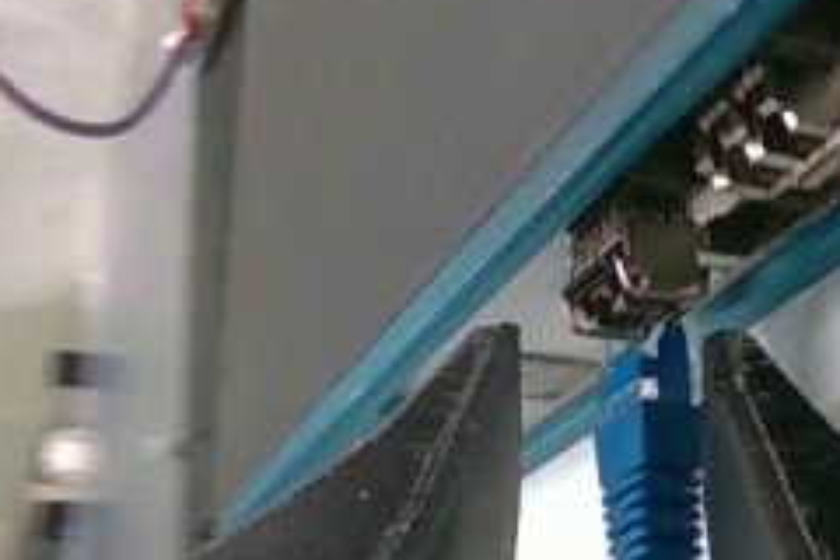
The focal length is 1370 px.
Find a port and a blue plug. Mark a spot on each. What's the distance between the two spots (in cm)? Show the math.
Port: pixel (638, 271), depth ~ 13.9 cm
Blue plug: pixel (649, 481), depth ~ 14.8 cm
Offset across the image ~ 2.3 cm
Depth offset = 14.8 - 13.9 = 0.9 cm
Straight-line distance = sqrt(offset across the image**2 + depth offset**2) = sqrt(2.3**2 + 0.9**2) = 2.5 cm
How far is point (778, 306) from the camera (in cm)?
17.4
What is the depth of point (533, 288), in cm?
16.1
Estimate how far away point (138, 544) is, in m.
0.640
